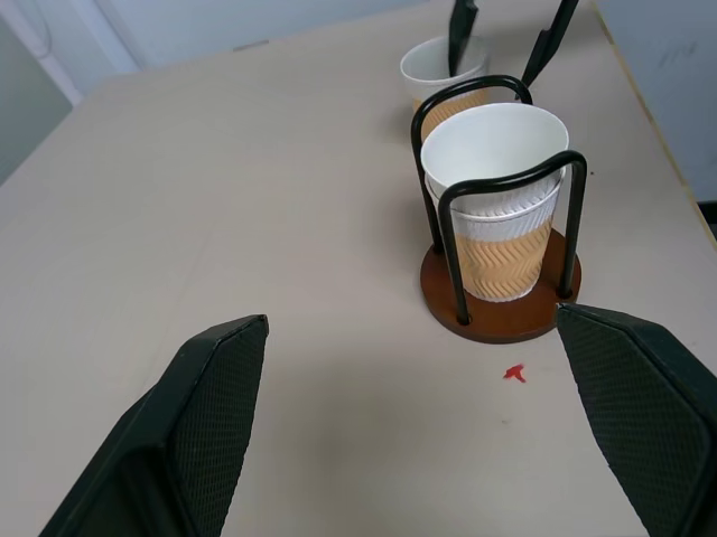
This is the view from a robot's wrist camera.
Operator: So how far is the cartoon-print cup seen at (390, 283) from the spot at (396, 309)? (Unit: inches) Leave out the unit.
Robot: No cartoon-print cup in this image
